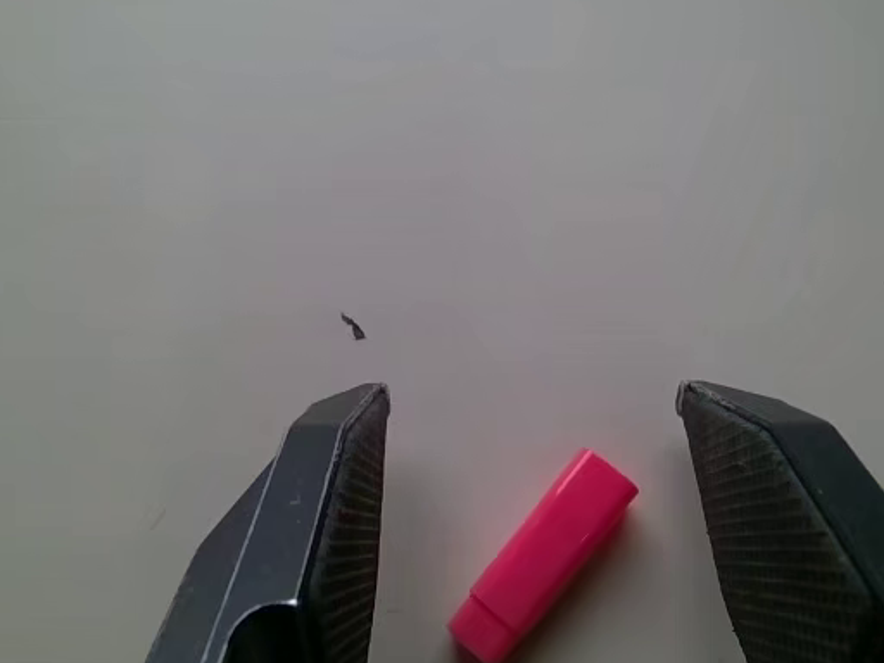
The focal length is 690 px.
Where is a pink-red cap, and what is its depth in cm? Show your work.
Position in the image: (544, 555)
Edge pixels: (465, 651), (617, 469)
Size in the image = √((617 - 465)² + (651 - 469)²) = 237 px
Real size ≈ 3.5 cm
Depth = focal length × real size / size in the image = 690 × 3.5 / 237 = 10.2 cm
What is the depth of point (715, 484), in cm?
9.1
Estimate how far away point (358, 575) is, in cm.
7.4
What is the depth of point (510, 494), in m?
0.111
